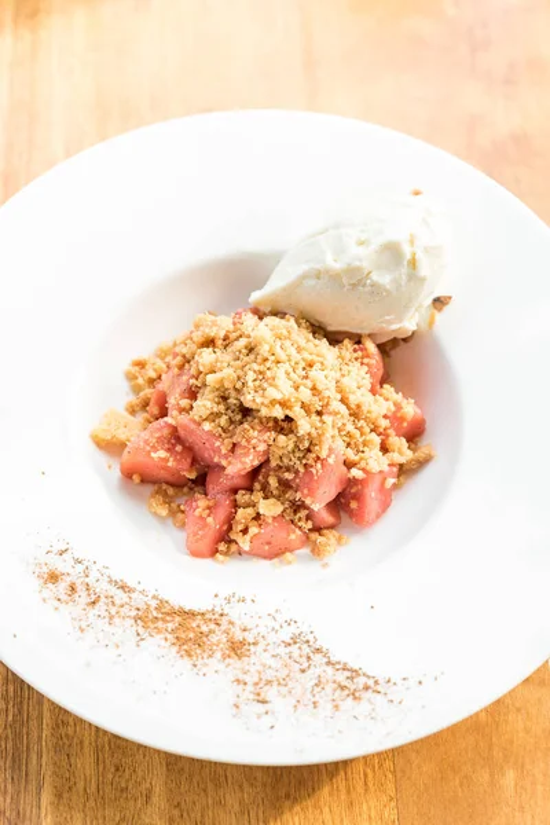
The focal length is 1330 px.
How wide does the scoop of ice cream measure? Answer in cm. Just the number.

4.7

How far are the dessert serving seen at 288,398 and the scoop of ice cream seen at 365,271 from each other? Answer in cm. Just the number.

6.3

How long is the dessert serving from one end to the other? Answer in cm. Just the number.

15.1

From this vantage point, how far off is the dessert serving? Answer in cm. Just the number.

49.2

